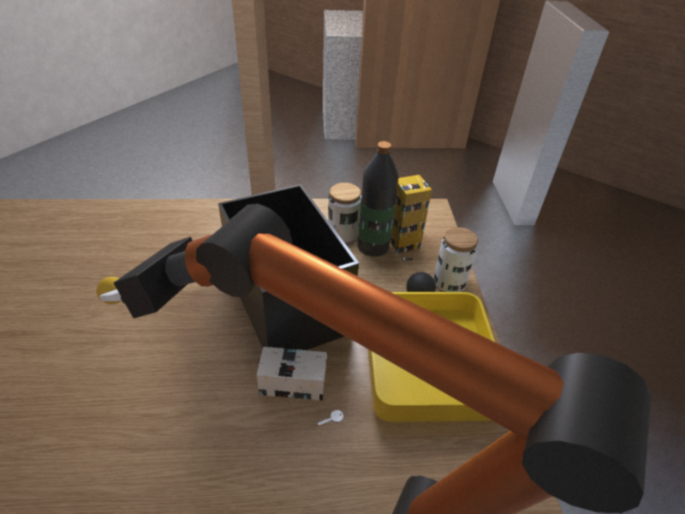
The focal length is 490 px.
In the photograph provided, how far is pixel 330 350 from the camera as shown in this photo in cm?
107.8

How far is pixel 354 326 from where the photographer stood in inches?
19.66

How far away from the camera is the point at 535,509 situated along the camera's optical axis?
84.7 centimetres

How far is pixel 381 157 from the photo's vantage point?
1141 millimetres

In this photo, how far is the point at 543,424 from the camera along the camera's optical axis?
383 millimetres

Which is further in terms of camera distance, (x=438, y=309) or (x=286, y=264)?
(x=438, y=309)

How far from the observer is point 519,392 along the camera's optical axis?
1.332 feet

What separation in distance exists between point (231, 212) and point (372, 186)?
1.095 ft

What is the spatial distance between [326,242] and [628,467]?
2.643 ft

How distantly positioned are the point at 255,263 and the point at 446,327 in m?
0.240

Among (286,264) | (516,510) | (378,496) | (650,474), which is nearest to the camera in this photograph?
(516,510)

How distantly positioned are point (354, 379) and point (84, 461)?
520mm

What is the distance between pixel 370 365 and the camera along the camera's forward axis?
1031 millimetres

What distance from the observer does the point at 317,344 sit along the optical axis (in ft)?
3.546

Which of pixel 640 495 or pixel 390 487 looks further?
pixel 390 487

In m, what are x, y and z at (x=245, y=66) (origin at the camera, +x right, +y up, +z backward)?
(-0.368, 0.722, -1.858)

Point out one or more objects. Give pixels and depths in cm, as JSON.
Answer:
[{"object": "bottle", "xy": [378, 203], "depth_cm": 119.4}, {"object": "box", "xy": [410, 213], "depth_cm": 124.3}, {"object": "ball", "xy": [420, 283], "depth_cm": 115.1}]

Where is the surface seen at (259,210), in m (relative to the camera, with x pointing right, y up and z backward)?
(-0.107, 0.060, -0.629)
